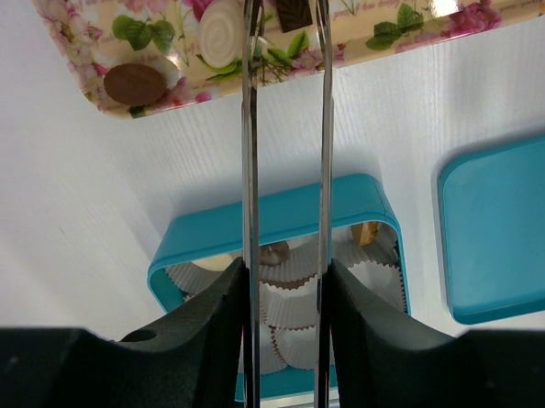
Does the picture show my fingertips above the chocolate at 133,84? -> No.
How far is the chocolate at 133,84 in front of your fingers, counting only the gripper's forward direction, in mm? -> About 122 mm, forward only.
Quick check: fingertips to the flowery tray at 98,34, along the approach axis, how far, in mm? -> 146 mm forward.
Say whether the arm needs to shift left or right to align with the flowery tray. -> My answer: left.
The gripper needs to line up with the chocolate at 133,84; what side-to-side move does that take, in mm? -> Approximately 93 mm left.
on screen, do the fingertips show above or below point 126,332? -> In the camera image, the fingertips are above point 126,332.
